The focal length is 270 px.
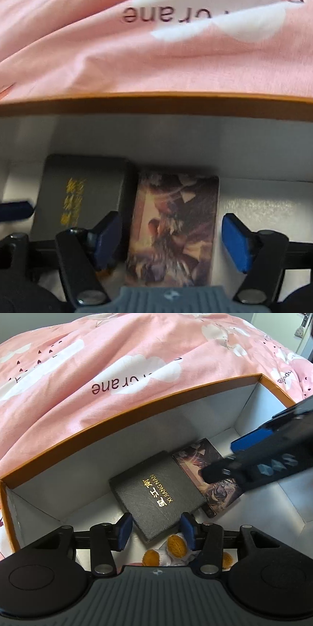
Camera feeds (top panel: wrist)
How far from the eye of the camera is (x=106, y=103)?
118 millimetres

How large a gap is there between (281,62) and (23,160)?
9.41 inches

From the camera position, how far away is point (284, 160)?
0.146 m

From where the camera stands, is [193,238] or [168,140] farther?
[193,238]

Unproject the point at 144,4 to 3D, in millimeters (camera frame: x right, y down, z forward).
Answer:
(-13, -142, 229)

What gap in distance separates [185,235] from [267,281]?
0.114 m

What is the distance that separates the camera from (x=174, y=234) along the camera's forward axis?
0.177 m

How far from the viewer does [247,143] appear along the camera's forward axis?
0.134 meters

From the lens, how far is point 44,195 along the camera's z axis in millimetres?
197

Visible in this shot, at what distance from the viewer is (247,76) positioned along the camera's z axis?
19.8 cm

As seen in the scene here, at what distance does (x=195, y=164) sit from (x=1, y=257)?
0.123 m

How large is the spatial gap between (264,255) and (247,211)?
11.4cm

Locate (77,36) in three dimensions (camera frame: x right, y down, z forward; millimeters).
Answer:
(-81, -120, 249)

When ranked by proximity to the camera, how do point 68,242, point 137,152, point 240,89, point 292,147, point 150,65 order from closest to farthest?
point 68,242 < point 292,147 < point 137,152 < point 240,89 < point 150,65

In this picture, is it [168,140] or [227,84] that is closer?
[168,140]

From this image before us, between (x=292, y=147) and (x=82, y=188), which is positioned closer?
(x=292, y=147)

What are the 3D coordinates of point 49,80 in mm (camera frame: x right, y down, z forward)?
(-109, -76, 255)

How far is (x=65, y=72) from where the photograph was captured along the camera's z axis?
253mm

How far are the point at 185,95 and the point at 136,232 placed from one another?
11.2cm

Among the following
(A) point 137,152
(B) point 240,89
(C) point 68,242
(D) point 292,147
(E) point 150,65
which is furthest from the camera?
(E) point 150,65

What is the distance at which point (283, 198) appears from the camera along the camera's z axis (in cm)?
18.4

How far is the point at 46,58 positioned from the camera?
0.259 m

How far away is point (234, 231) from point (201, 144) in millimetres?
50
